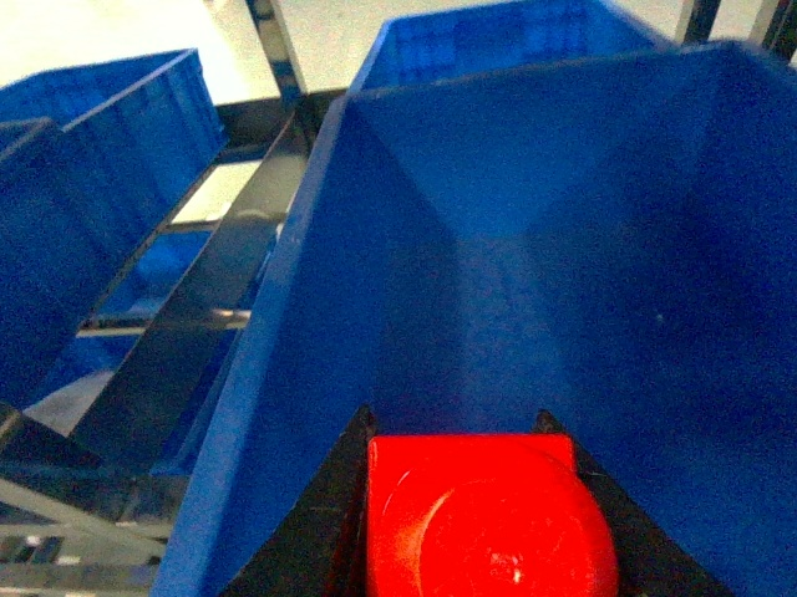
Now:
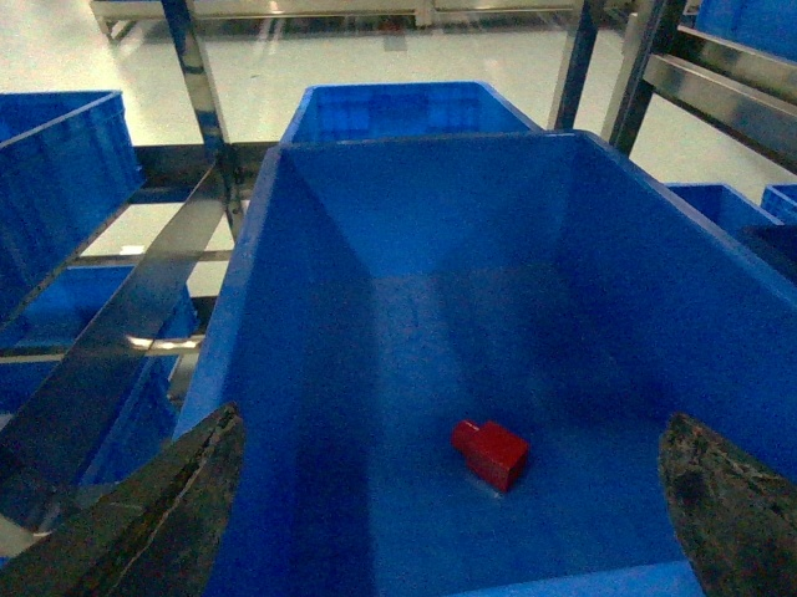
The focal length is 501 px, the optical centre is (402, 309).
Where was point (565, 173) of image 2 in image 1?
[706, 97]
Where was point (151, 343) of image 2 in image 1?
[232, 313]
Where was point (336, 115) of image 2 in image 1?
[418, 49]
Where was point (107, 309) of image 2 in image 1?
[180, 287]
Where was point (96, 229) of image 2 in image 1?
[184, 194]
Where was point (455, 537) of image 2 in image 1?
hidden
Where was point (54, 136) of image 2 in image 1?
[133, 103]
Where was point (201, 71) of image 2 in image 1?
[271, 17]
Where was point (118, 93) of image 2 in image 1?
[194, 51]
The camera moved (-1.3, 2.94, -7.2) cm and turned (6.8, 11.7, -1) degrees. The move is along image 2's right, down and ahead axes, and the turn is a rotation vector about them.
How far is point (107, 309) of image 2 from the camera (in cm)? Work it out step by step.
Match in image 1: (180, 287)
Lens distortion: small
Without the rotation = (180, 287) rotated by (-6.8, -11.7, 1) degrees = (43, 342)
Disparity in x = 43 − 107 = -64 px
Pixels from centre = 43 − 402 = -359 px
Depth = (focal length × move right − pixels from centre × move ahead) / disparity = (501 × (-1.3) − (-359) × (-7.2)) / (-64) = (-651.3 − 2584.8) / (-64) = -3236.1 / (-64) = 50.6 cm
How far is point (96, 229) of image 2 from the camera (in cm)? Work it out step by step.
Match in image 1: (184, 194)
Lens distortion: small
Without the rotation = (184, 194) rotated by (-6.8, -11.7, 1) degrees = (57, 240)
Disparity in x = 57 − 96 = -39 px
Pixels from centre = 57 − 402 = -345 px
Depth = (focal length × move right − pixels from centre × move ahead) / disparity = (501 × (-1.3) − (-345) × (-7.2)) / (-39) = (-651.3 − 2484) / (-39) = -3135.3 / (-39) = 80.4 cm
